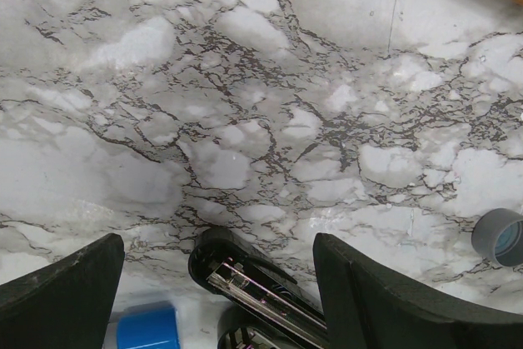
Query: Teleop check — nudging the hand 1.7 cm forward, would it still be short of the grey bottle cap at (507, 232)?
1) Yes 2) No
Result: 1
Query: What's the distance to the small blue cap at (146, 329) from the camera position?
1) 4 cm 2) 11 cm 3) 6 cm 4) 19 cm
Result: 4
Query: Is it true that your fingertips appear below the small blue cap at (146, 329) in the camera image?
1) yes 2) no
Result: 2
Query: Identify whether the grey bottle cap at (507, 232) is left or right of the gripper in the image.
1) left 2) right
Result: 2
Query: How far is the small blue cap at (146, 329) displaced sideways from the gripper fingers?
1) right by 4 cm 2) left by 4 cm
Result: 2
